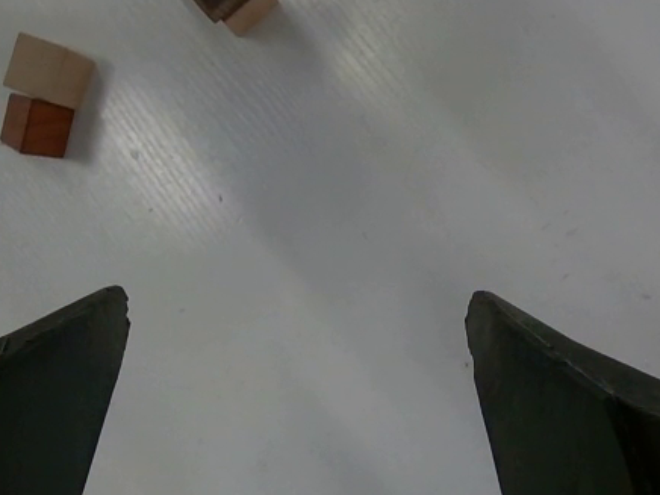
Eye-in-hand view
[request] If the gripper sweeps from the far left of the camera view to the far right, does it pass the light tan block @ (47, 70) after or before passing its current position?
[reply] Before.
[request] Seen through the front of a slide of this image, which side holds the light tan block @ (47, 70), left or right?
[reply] Left.
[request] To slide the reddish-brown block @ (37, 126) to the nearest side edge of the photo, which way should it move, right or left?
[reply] Left.
